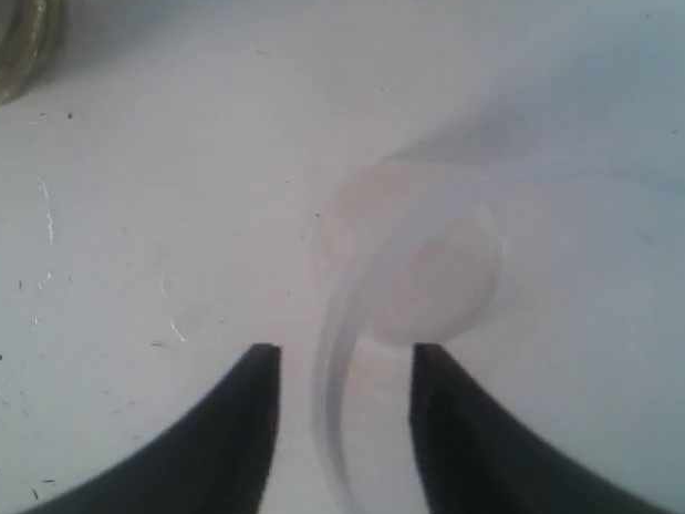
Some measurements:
Checking: how far is the wide frosted translucent container at (427, 276) from the spot at (384, 143) (m)? A rough figure will do. Answer: 0.06
Checking: how far is the spot at (650, 22) from the spot at (550, 253) (m)? A rough figure will do. Answer: 0.11
Checking: how far is the spot at (511, 500) from the spot at (80, 460) (m)? A rough figure will do. Answer: 0.23
Checking: how far is the spot at (188, 187) from the spot at (24, 189) (m)? A rough figure will do. Answer: 0.07
Identify the one closer to the camera: the spot at (511, 500) or the wide frosted translucent container at (427, 276). Answer: spot at (511, 500)
